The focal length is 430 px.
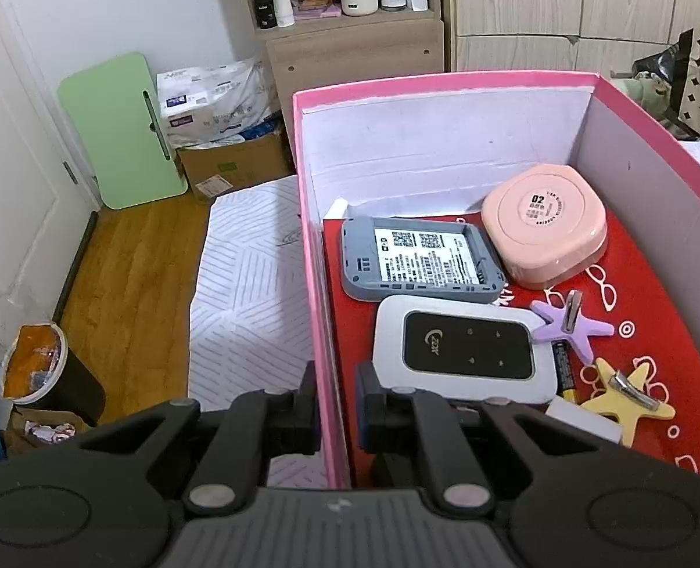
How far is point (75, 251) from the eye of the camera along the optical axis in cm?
138.6

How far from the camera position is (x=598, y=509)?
2.01 inches

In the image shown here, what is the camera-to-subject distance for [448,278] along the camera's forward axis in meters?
0.244

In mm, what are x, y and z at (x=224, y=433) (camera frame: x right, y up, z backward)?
(-24, -29, -79)

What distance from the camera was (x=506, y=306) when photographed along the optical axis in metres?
0.230

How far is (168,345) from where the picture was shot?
1.121 metres

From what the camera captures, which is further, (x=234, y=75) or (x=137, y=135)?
(x=137, y=135)

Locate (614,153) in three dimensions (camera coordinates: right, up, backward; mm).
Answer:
(176, 85, -238)

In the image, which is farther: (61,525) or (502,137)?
(502,137)

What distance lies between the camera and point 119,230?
1471 mm

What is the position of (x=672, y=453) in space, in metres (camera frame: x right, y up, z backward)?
(0.167, -0.088, -0.164)

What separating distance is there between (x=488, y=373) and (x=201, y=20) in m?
1.412

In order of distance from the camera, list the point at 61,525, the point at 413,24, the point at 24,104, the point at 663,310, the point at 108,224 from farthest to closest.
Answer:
the point at 108,224 → the point at 24,104 → the point at 413,24 → the point at 663,310 → the point at 61,525

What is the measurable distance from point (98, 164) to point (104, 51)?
45.1 centimetres

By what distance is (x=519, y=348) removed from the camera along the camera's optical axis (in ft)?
0.698

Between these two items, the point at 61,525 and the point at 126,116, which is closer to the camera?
the point at 61,525

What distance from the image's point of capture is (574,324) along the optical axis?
0.701 ft

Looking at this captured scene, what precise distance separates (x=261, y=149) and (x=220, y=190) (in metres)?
0.226

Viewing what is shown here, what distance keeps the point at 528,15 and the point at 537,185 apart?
3.213 ft

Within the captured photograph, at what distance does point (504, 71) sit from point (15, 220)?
1418 millimetres

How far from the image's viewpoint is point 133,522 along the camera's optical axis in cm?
4.9

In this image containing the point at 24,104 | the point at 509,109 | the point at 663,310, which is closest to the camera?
the point at 663,310

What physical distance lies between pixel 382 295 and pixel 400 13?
3.364ft
